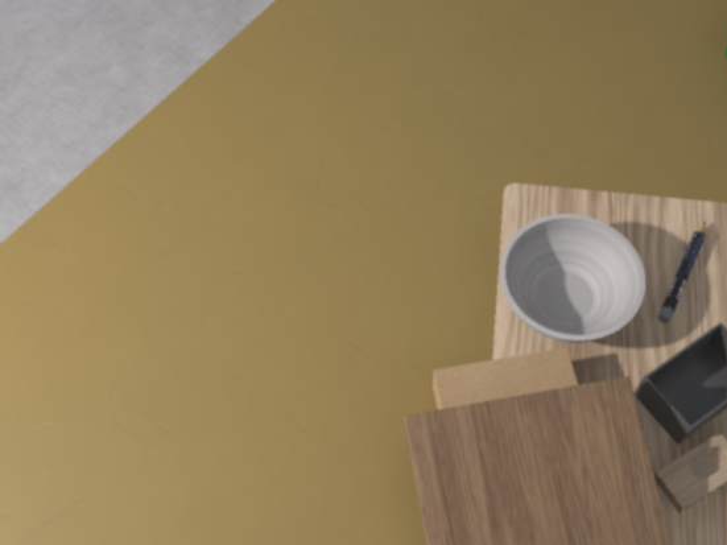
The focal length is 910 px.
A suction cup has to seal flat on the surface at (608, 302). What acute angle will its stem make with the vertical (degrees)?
40 deg
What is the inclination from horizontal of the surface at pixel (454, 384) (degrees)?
0 deg
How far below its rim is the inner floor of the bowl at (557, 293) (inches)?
1.4 inches
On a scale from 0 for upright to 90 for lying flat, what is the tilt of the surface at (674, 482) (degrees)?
89 deg
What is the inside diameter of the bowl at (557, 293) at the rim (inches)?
4.2 inches
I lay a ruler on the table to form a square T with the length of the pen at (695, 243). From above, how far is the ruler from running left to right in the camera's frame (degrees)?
31 deg
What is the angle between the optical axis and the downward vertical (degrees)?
30 deg
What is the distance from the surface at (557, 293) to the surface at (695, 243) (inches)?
5.0 inches
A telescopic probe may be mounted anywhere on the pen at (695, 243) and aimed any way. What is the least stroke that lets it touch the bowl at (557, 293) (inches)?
1.2 inches
